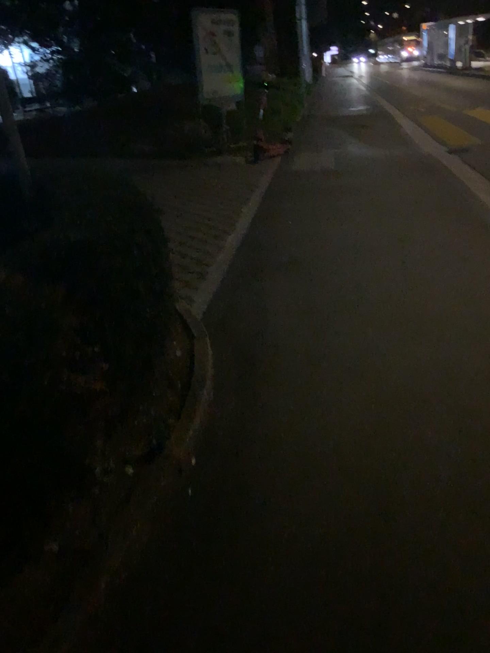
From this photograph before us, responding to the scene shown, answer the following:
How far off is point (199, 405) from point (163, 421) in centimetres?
22

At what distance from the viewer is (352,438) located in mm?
2273

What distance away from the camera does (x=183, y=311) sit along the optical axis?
3.55 m

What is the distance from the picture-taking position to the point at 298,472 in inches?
83.1

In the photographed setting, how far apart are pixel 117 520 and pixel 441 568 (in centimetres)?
104

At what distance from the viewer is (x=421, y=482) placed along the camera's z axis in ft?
6.60

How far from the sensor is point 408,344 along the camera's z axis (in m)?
3.00

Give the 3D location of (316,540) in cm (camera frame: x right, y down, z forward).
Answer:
(24, 73, 180)

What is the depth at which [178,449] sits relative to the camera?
2150 mm

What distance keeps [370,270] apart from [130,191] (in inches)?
81.1

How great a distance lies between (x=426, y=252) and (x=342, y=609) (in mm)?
3321

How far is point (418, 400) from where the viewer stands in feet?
8.20

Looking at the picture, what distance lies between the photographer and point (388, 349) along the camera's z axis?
2967mm

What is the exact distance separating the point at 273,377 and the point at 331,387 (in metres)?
0.30

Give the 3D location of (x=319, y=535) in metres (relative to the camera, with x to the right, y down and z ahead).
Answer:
(0.25, 0.72, 1.82)

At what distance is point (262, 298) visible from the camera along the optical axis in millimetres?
3721

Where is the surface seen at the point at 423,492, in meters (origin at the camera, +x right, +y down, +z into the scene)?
(0.65, 0.62, 1.96)
